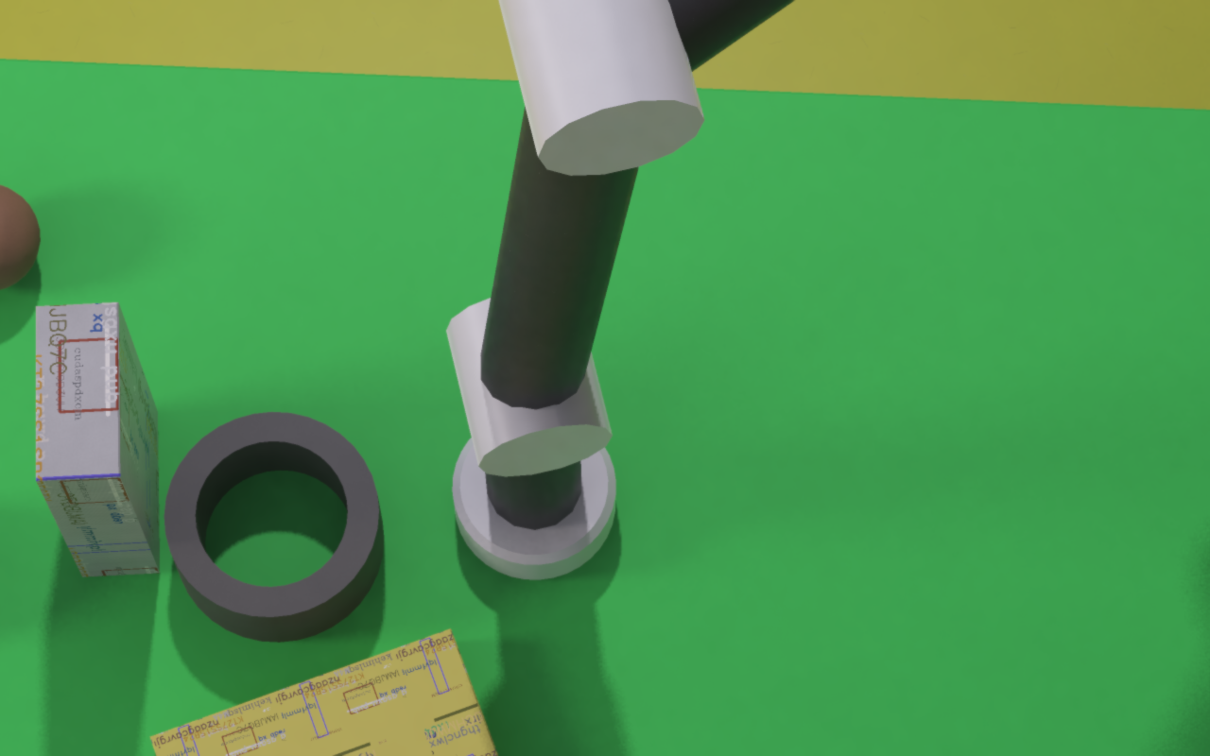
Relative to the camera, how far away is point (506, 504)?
176.6 cm

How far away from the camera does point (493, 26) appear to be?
8.477 ft

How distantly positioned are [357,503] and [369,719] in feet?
0.354

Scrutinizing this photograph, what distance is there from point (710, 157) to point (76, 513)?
40.3cm

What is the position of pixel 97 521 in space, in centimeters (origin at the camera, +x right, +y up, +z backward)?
(-24.6, -6.9, -173.1)

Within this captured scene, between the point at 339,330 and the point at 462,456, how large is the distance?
10.9cm

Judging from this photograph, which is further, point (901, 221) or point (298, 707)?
point (901, 221)

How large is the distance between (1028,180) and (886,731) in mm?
311

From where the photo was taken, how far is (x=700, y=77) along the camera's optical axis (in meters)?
2.571

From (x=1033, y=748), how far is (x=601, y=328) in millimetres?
312

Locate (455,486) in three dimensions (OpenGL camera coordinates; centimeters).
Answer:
(-7.6, -5.5, -180.2)

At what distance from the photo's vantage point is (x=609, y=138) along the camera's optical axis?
1.315 m

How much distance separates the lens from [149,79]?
191.1 cm

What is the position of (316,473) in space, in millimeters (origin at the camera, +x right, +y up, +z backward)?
(-148, -49, -1828)

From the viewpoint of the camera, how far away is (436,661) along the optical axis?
1779mm

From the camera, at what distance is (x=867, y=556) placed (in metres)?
1.824

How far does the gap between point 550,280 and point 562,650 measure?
378 mm

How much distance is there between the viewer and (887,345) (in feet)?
6.110

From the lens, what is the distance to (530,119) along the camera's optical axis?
51.87 inches

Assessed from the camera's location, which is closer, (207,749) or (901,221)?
(207,749)
